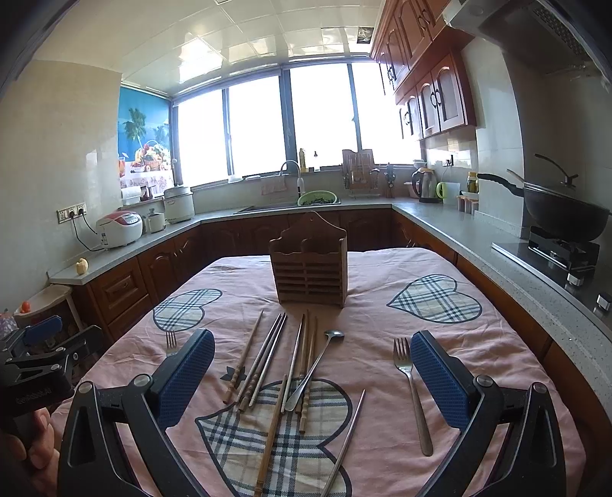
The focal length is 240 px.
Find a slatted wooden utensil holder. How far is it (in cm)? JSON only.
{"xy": [309, 254], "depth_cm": 42.4}
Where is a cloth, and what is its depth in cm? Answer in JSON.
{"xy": [389, 301], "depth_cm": 44.3}
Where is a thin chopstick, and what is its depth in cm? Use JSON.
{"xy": [351, 427], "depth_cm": 20.5}
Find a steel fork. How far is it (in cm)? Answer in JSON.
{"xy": [402, 361], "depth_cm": 28.7}
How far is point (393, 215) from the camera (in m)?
1.382
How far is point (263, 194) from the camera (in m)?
2.003
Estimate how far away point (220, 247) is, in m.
1.643
